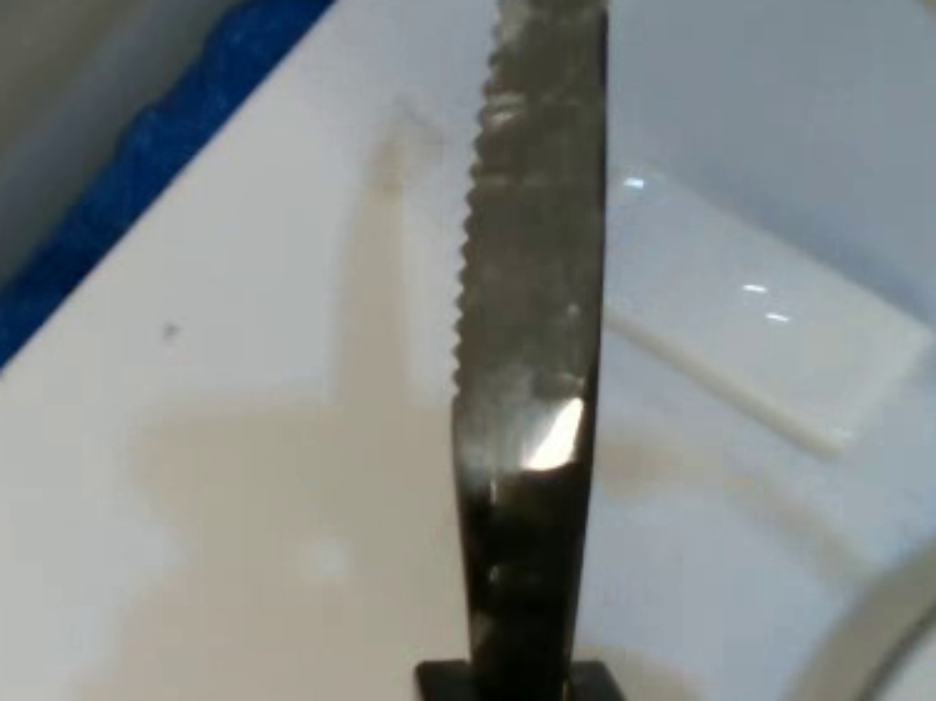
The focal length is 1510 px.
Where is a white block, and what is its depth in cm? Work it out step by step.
Position in the image: (769, 336)
Edge pixels: (690, 376), (774, 237)
Apparent size = √((774 - 690)² + (376 - 237)²) = 162 px
Actual size ≈ 3.3 cm
Distance from the camera = focal length × actual size / apparent size = 1510 × 3.3 / 162 = 30.8 cm
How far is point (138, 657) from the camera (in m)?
0.365
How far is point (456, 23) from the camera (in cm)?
35.4
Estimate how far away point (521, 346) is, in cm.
14.9
